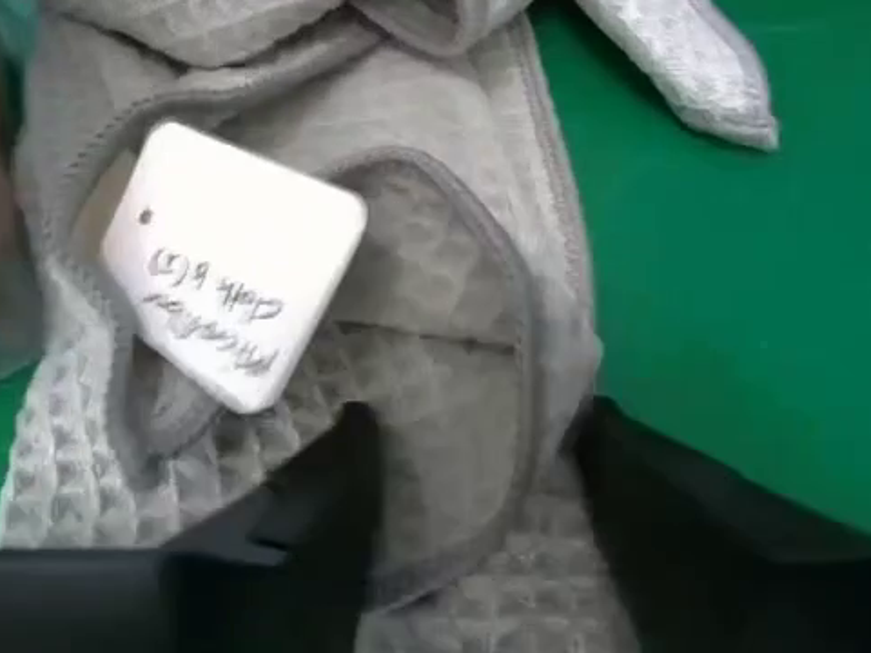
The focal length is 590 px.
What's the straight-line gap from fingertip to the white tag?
approx. 5.5 cm
